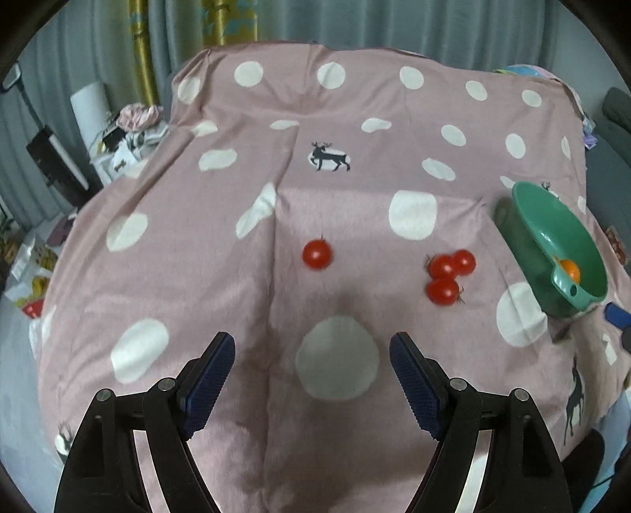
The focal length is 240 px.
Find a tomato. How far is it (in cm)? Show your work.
Pixel: (316, 253)
Edges: (302, 254), (332, 254)
Apparent span = 332 - 302 = 30 px
Real span ≈ 2.8 cm
Depth = focal length · real span / apparent span = 240 · 2.8 / 30 = 22.4 cm
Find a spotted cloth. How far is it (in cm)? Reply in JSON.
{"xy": [189, 248], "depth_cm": 24.6}
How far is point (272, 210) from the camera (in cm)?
24.4
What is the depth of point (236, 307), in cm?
17.7
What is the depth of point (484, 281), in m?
0.219
